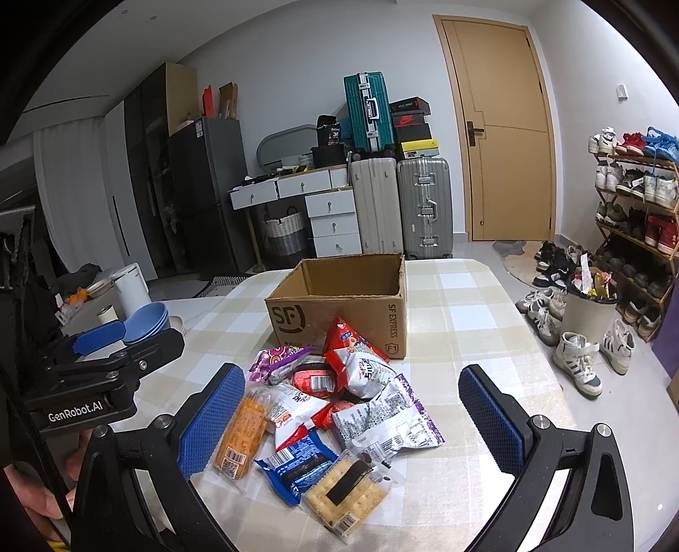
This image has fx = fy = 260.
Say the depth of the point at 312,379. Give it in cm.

31.9 cm

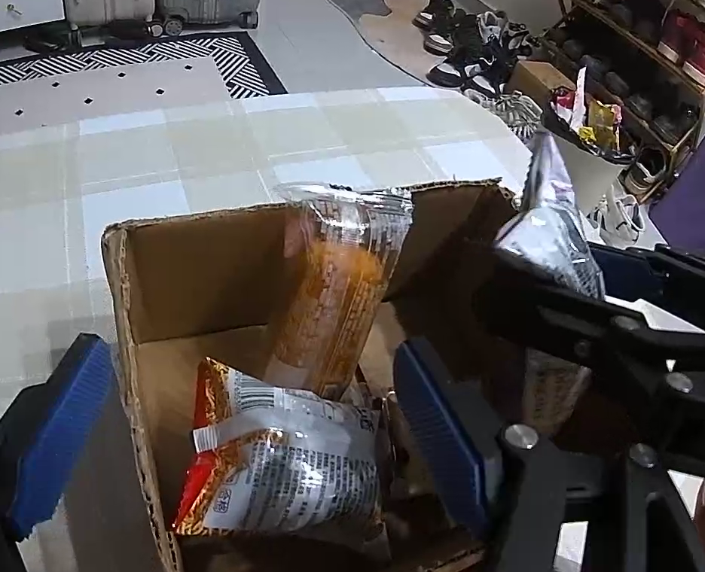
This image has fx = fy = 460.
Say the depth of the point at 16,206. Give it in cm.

27.6 cm

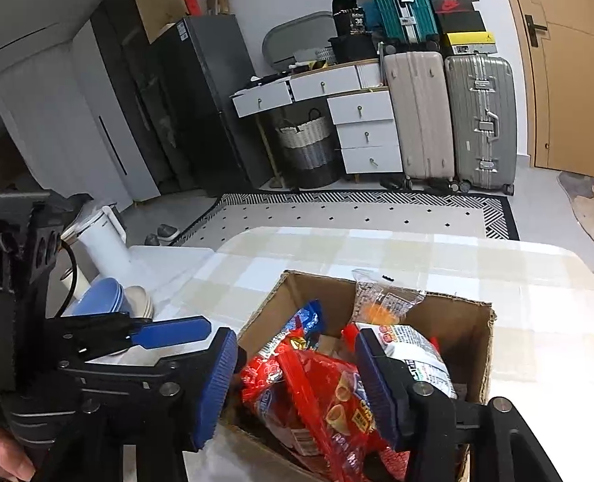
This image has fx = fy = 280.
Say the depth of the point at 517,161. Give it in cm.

146.6 cm

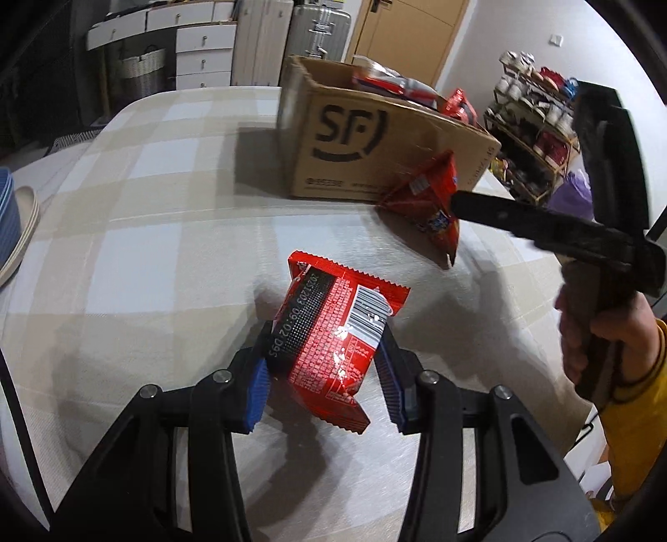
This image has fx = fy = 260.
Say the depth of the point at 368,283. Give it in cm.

10.9 cm

